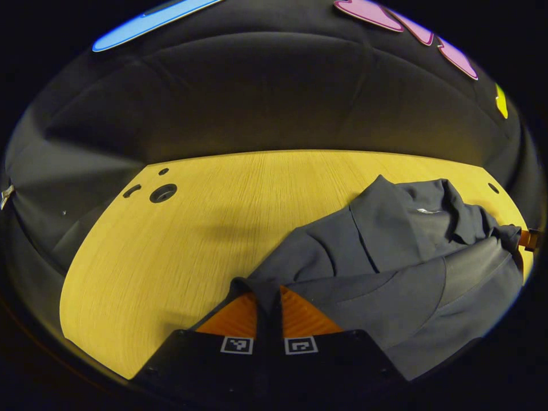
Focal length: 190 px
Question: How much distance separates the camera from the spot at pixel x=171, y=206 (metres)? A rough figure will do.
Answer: ~0.24 m

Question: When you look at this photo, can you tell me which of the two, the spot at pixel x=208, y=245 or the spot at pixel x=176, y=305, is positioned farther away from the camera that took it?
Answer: the spot at pixel x=208, y=245

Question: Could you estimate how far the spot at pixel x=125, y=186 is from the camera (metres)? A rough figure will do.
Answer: ~0.31 m

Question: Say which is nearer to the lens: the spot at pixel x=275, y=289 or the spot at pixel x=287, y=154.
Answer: the spot at pixel x=275, y=289

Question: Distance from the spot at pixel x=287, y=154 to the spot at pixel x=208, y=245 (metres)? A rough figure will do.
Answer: ~0.23 m

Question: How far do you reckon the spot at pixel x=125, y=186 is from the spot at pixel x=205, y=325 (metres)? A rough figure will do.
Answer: ~0.39 m

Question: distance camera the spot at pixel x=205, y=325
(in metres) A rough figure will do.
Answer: ~0.08 m

